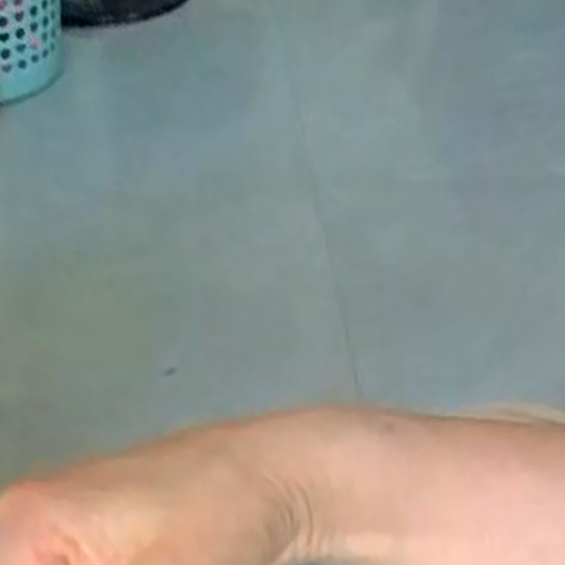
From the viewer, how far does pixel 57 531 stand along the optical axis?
27.9 cm

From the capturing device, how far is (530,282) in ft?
5.068

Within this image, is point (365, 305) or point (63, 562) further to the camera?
point (365, 305)

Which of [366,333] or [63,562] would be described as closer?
[63,562]

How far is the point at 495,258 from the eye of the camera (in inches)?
61.45

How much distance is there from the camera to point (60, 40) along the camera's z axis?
2.075m

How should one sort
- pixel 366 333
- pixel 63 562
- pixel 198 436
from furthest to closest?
pixel 366 333 → pixel 198 436 → pixel 63 562

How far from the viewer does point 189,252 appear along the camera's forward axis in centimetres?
155.5

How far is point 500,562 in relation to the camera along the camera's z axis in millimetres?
332

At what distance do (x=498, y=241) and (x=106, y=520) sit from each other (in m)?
1.361

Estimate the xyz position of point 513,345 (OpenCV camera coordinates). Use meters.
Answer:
(0.312, 0.088, 1.499)

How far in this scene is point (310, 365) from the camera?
148.1 cm

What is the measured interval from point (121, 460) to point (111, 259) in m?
1.393

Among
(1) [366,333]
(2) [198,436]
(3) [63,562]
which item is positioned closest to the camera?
(3) [63,562]

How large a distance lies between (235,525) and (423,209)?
4.633 ft

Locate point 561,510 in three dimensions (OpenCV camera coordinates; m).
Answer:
(0.085, 0.070, 0.332)

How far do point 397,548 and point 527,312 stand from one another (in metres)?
1.227

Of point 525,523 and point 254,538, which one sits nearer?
point 254,538

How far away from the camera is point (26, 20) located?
194.4 centimetres

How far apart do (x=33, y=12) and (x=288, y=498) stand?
1.792 meters

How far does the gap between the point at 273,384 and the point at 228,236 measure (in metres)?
0.248

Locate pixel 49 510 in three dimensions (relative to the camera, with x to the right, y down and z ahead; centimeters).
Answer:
(-6.3, 6.1, 28.2)

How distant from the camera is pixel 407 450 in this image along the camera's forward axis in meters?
0.322
